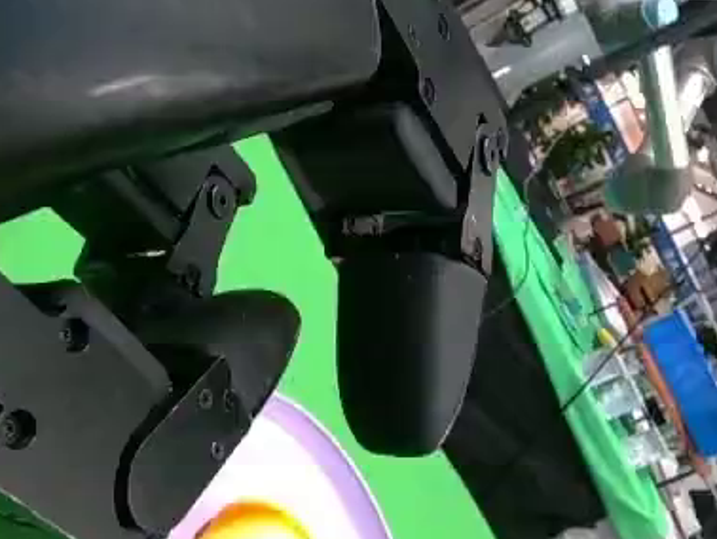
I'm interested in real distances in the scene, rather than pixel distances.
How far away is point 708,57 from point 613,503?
1159mm

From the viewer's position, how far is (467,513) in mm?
650

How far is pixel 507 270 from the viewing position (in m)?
1.09

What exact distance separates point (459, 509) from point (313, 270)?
0.24 meters

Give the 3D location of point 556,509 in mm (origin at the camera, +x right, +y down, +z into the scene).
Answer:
(302, 367, 1117)

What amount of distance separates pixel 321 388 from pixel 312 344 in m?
0.04

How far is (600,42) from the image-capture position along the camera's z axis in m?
1.62

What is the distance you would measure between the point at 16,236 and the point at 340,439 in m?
0.26

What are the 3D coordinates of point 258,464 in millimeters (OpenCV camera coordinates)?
(-50, 99, 381)

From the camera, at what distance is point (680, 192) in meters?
1.62

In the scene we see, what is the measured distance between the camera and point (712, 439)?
3.702ft

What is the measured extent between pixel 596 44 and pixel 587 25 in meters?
0.05

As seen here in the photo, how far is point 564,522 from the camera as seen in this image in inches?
44.05

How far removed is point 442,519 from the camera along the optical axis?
592mm

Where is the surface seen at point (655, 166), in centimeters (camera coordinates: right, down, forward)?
(65.7, -23.0, 162.8)

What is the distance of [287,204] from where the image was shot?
63.4cm

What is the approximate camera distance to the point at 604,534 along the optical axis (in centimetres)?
111.1
